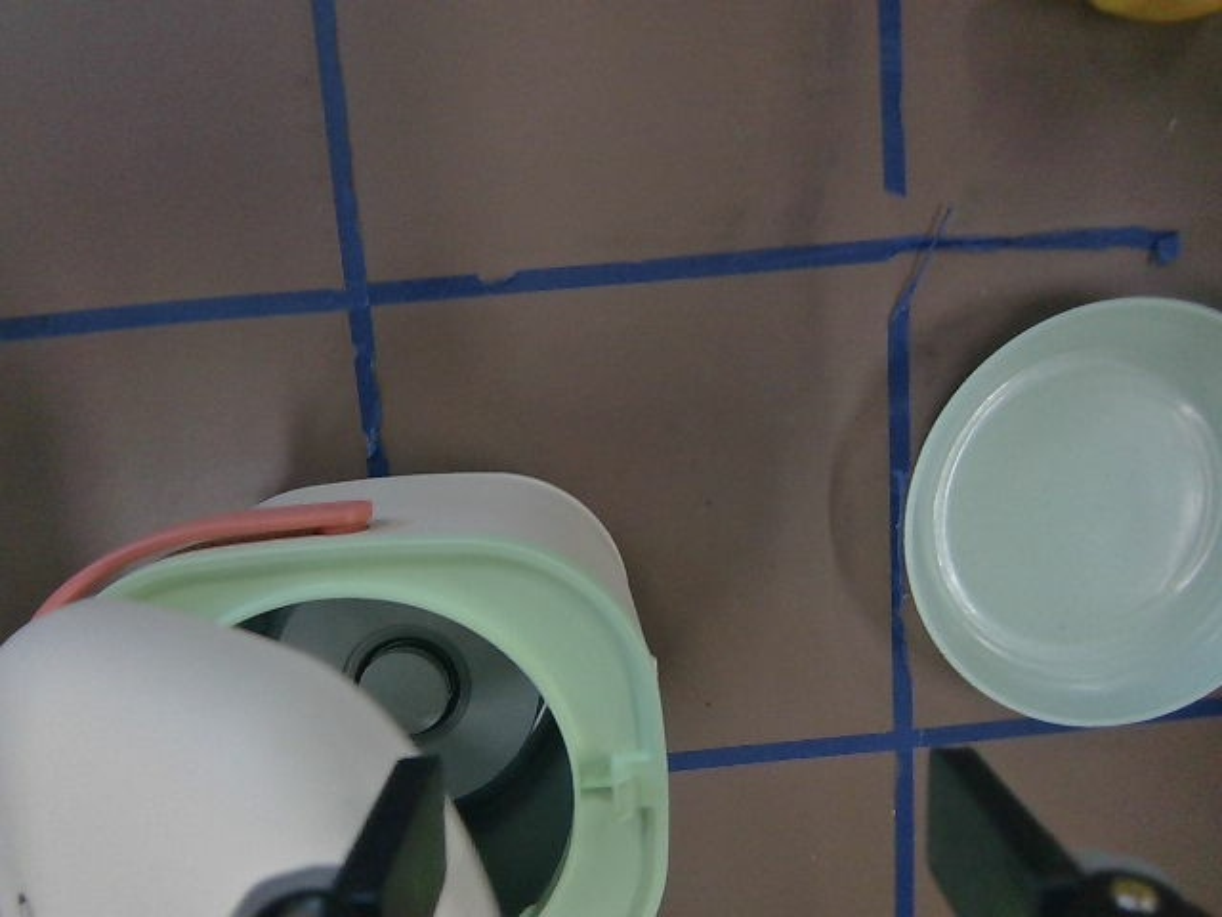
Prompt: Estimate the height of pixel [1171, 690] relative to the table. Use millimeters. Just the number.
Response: 18

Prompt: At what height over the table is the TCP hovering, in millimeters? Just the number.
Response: 257

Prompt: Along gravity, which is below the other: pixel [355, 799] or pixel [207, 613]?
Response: pixel [207, 613]

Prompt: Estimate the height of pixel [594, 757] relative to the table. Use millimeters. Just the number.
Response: 158

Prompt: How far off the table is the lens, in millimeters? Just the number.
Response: 404

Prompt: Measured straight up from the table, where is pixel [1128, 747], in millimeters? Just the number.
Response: 0

